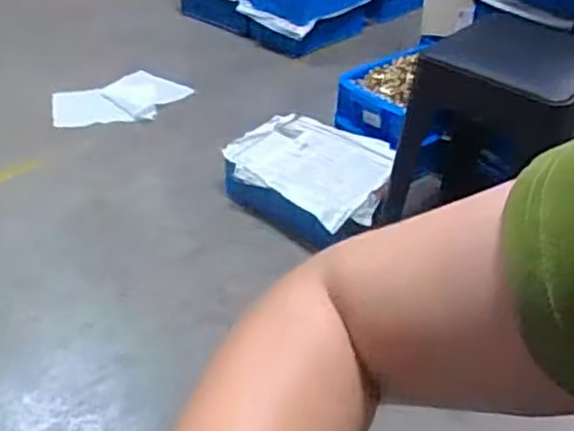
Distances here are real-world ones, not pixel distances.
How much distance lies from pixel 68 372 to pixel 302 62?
1.391m

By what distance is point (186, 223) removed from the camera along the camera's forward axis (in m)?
1.552

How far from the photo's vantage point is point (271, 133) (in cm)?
169.5

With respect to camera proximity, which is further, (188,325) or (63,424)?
(188,325)

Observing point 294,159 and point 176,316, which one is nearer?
point 176,316

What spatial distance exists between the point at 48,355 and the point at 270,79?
1.173 metres

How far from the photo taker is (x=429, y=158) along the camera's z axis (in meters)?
1.719

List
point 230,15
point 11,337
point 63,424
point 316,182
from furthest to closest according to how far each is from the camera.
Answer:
point 230,15
point 316,182
point 11,337
point 63,424

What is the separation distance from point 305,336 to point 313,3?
6.843 feet

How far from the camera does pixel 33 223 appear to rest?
1582 millimetres

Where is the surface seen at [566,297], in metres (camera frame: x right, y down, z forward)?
(0.087, 0.025, 0.223)

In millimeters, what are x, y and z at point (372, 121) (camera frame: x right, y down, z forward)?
(198, -216, 1653)

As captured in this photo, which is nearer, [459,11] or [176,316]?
[176,316]

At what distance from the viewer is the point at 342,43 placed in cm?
234.7

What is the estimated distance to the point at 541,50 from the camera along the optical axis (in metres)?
1.254

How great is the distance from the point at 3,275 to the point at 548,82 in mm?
1107

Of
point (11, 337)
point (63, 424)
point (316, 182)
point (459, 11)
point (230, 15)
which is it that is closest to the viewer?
point (63, 424)

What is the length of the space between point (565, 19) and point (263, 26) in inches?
45.87

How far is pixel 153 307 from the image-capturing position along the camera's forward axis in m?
1.378

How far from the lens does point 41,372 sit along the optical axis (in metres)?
1.249

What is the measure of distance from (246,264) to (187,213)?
200 millimetres

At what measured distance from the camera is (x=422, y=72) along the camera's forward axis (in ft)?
3.897

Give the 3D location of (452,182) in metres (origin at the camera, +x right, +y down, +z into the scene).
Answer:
(0.380, -0.077, 1.651)
